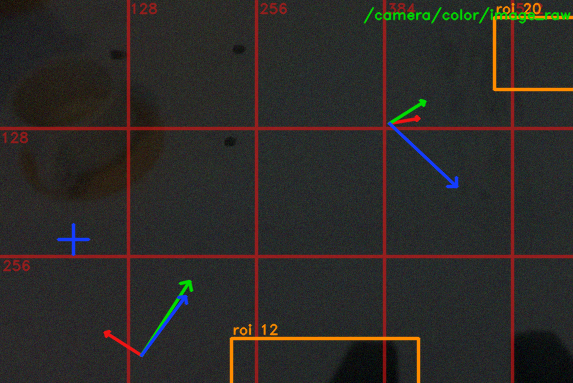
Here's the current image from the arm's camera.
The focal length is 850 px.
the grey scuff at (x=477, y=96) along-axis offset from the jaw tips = 35.8cm.
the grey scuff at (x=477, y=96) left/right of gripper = Right.
